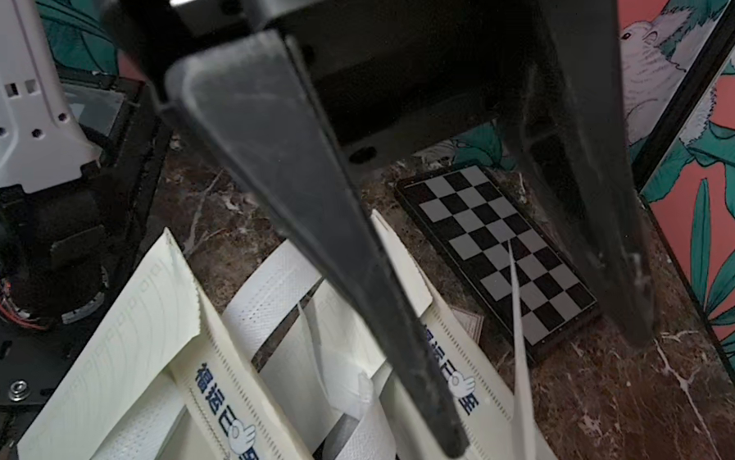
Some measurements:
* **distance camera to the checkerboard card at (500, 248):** 683 mm
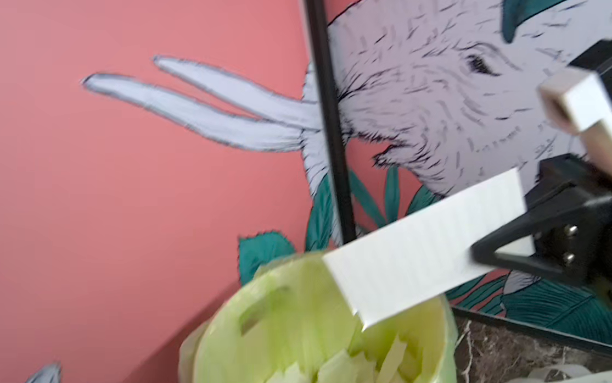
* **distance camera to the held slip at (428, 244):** 244 mm
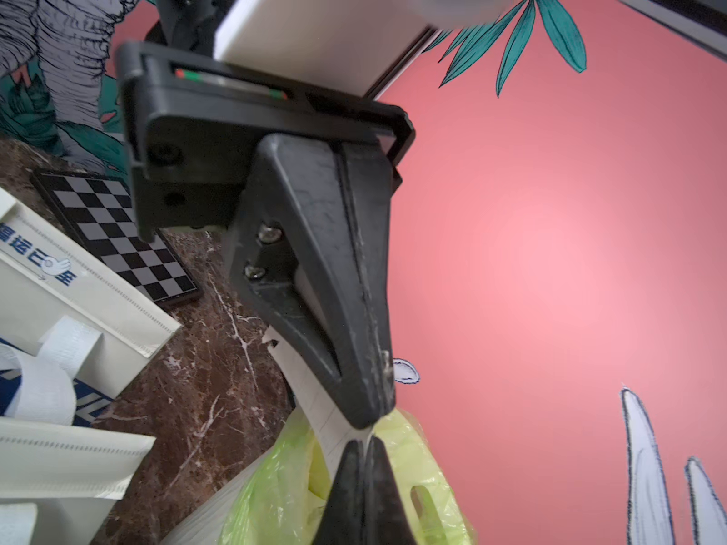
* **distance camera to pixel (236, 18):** 81 mm
